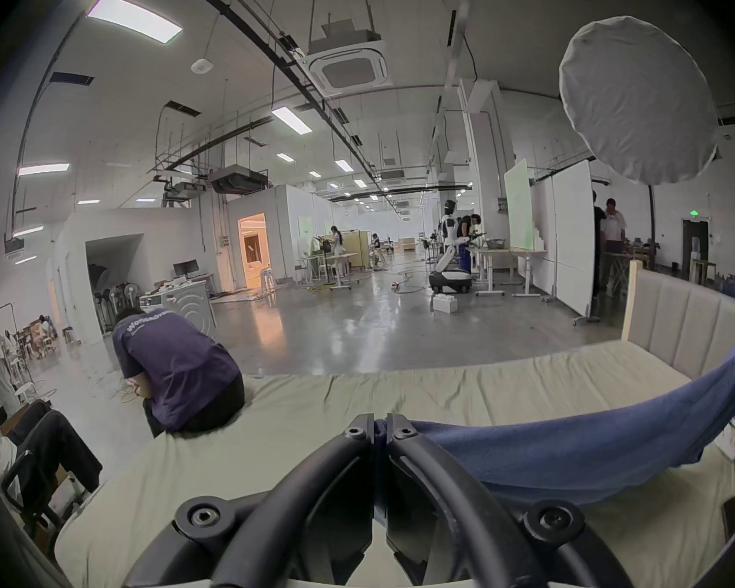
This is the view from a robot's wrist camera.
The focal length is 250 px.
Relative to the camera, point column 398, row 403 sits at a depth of 0.718 m.
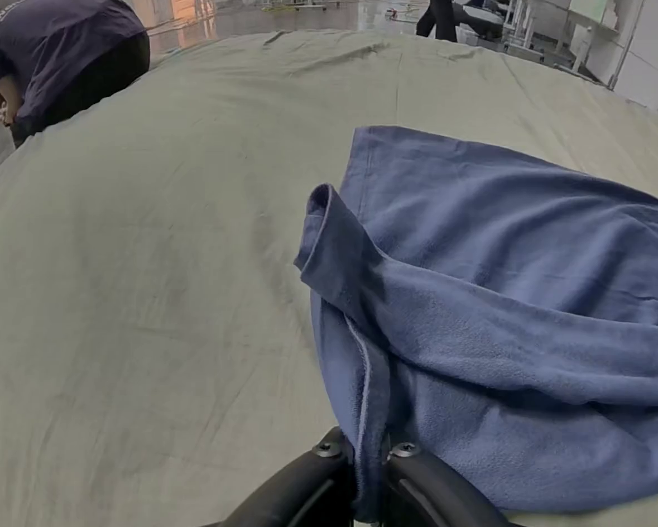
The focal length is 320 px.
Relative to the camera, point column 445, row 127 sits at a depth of 0.313 m.
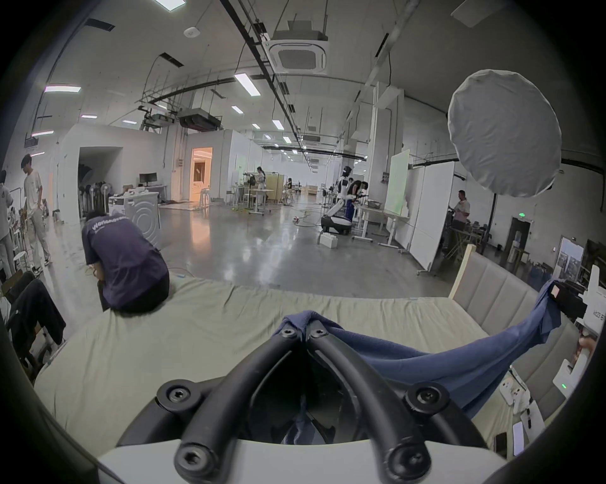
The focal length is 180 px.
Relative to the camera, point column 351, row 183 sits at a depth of 3.819 m.
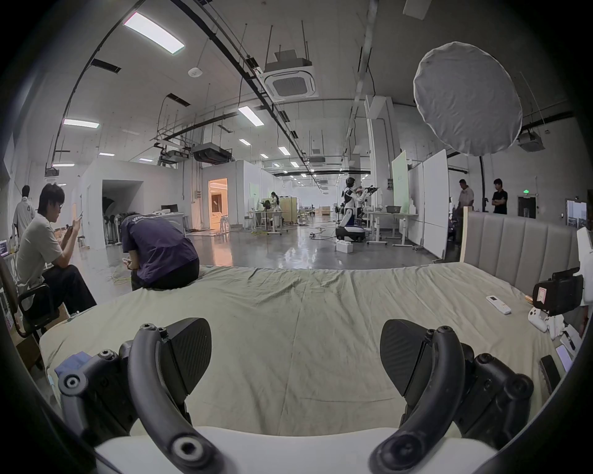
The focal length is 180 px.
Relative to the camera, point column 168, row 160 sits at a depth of 5.506 m.
